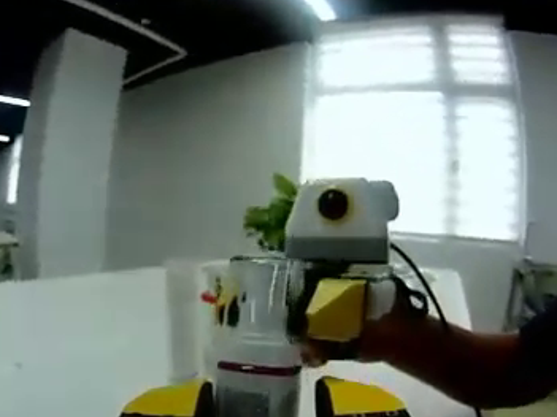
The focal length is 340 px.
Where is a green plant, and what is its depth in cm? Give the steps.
Pixel: (262, 222)
Edge pixels: (260, 247), (278, 173)
Size in pixels = √((278 - 260)² + (247 - 173)²) = 76 px
Physical size ≈ 26.5 cm
Distance from the camera = focal length · physical size / size in pixels = 340 · 26.5 / 76 = 118.6 cm
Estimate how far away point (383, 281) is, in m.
0.179
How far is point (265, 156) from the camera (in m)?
2.865
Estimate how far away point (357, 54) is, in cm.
247.2
